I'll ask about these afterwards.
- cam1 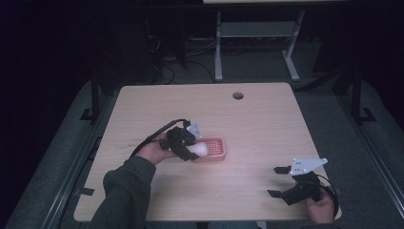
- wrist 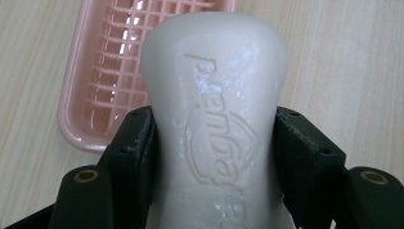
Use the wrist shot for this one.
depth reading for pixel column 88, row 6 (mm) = 152
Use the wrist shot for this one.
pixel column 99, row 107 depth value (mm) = 159
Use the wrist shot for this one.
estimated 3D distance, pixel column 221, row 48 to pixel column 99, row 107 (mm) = 107
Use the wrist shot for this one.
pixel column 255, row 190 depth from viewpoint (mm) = 72
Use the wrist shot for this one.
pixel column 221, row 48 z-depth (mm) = 75
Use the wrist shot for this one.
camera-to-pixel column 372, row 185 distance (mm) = 65
